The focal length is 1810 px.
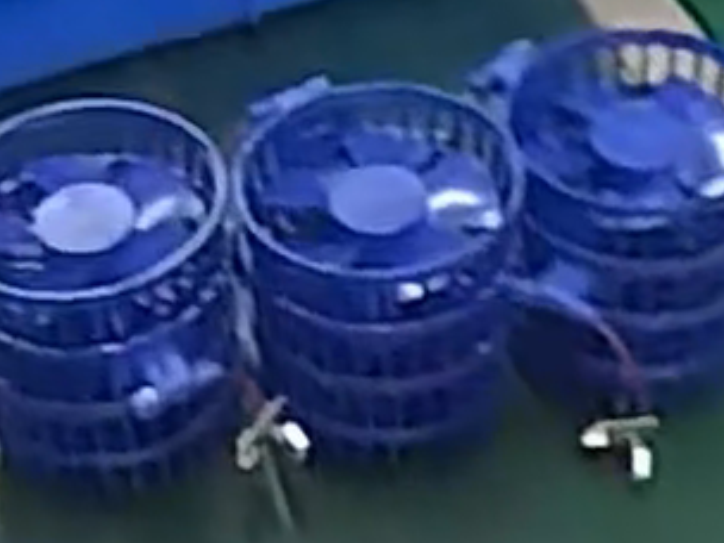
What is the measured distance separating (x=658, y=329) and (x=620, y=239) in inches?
1.27

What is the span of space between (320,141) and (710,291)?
0.439ft

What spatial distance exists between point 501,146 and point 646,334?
76 mm

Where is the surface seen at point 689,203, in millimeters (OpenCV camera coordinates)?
(103, -21, 572)

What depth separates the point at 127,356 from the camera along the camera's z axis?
0.553m

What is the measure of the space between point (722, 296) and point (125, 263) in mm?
189

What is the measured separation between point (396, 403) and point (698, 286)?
102mm

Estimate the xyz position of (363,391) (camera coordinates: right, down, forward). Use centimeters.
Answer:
(0.0, 3.8, 57.6)

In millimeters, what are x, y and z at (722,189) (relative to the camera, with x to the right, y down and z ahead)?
(114, -26, 576)

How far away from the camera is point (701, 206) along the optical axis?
57.2cm

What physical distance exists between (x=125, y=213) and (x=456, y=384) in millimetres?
119

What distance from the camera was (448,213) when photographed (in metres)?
0.578

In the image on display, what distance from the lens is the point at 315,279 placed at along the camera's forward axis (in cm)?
56.6

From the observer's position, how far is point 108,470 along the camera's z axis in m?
0.580

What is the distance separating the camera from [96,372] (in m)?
0.556

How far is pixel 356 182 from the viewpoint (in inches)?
22.88

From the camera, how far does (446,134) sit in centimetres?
59.1

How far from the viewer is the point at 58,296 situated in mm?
558
